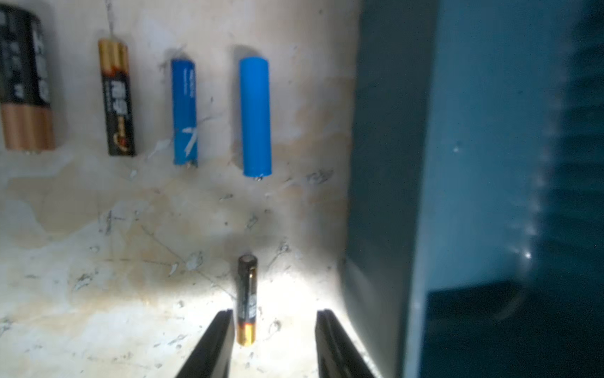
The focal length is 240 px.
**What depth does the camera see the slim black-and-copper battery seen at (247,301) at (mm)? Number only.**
117

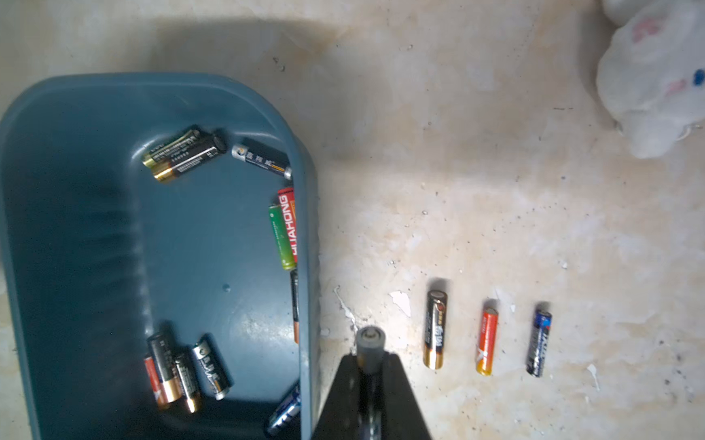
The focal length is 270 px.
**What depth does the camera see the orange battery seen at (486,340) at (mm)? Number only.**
186

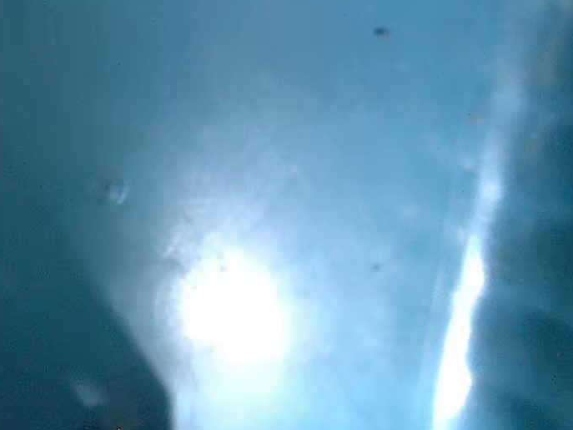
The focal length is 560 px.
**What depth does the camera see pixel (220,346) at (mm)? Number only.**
97

